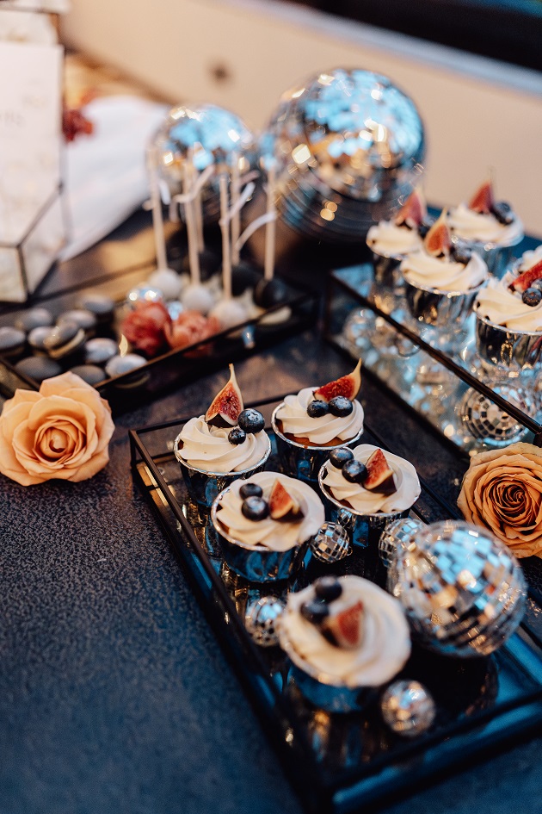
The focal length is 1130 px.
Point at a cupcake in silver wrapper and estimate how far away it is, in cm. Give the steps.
Position in the image: (336, 653)
Edge pixels: (326, 710), (360, 577)
Apparent size = √((360 − 326)² + (710 − 577)²) = 137 px
True size ≈ 7.3 cm
Distance = focal length × true size ÷ apparent size = 1130 × 7.3 ÷ 137 = 60.2 cm
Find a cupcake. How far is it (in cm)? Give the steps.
Position in the image: (221, 445)
Edge pixels: (194, 499), (233, 369)
Apparent size = √((233 − 194)² + (499 − 369)²) = 136 px
True size ≈ 8.7 cm
Distance = focal length × true size ÷ apparent size = 1130 × 8.7 ÷ 136 = 72.3 cm
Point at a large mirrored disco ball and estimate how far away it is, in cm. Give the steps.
Position in the image: (344, 152)
Edge pixels: (313, 237), (373, 73)
Apparent size = √((373 − 313)² + (237 − 73)²) = 175 px
True size ≈ 15.0 cm
Distance = focal length × true size ÷ apparent size = 1130 × 15.0 ÷ 175 = 96.9 cm
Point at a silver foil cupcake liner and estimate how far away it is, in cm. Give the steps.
Position in the image: (256, 555)
Edge pixels: (214, 533), (292, 574)
Apparent size = √((292 − 214)² + (574 − 533)²) = 88 px
True size ≈ 5.2 cm
Distance = focal length × true size ÷ apparent size = 1130 × 5.2 ÷ 88 = 66.8 cm
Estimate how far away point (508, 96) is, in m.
1.308
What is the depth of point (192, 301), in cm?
96.1
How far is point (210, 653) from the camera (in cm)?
66.2
